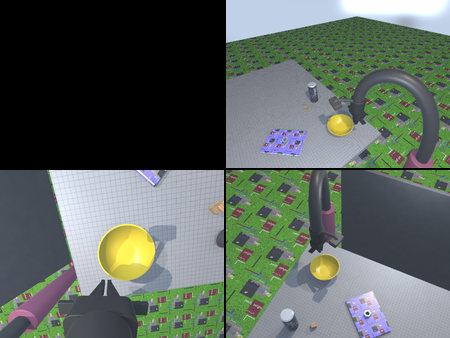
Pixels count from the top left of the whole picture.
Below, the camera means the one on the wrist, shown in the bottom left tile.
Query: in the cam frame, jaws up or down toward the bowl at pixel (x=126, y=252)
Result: Up.
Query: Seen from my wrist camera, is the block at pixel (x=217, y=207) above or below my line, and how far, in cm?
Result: Up: 16.5 cm.
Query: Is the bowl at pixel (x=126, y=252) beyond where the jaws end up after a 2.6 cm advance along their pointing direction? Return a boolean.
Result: True
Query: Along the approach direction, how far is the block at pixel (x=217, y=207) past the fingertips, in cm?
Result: 6.1 cm.
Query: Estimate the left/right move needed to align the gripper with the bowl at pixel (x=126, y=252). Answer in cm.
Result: Right: 5.4 cm.
